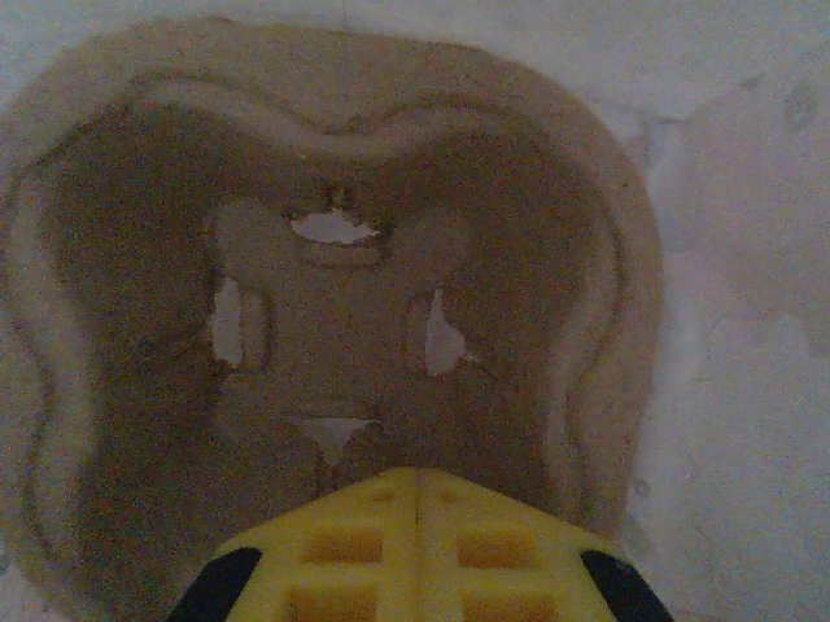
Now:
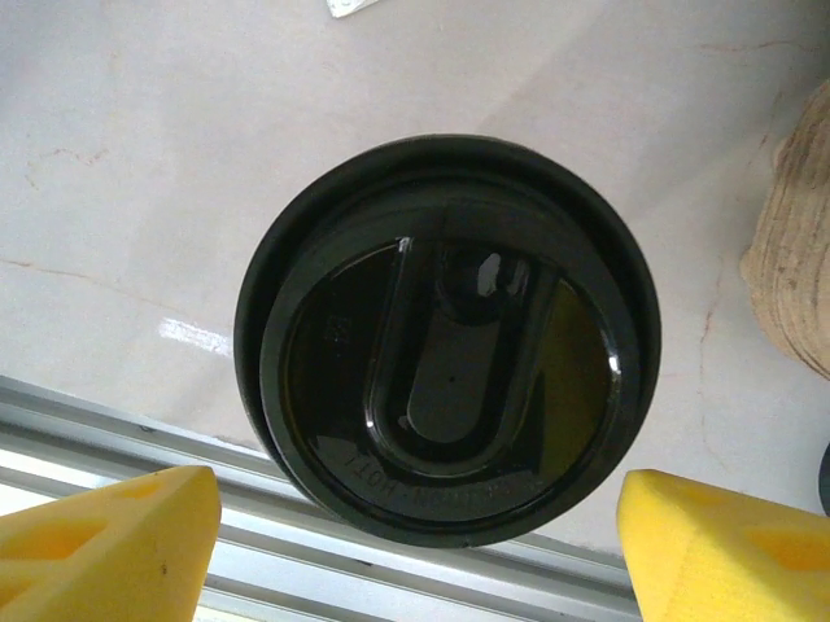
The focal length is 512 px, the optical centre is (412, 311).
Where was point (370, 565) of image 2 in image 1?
out of view
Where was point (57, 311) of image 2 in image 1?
out of view
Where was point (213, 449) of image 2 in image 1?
out of view
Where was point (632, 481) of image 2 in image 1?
on the gripper
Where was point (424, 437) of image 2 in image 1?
moved
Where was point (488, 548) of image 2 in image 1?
out of view
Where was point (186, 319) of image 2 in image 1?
out of view
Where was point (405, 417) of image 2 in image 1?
moved
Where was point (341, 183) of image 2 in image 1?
moved
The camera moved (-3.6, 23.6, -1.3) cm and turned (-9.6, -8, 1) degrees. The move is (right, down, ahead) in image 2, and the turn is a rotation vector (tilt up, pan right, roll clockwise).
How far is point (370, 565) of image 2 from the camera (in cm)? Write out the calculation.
Same point in image 1: out of view, so can't triangulate
Estimated depth: about 24.6 cm
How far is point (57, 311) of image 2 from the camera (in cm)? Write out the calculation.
Same point in image 1: out of view, so can't triangulate
Estimated depth: about 21.9 cm
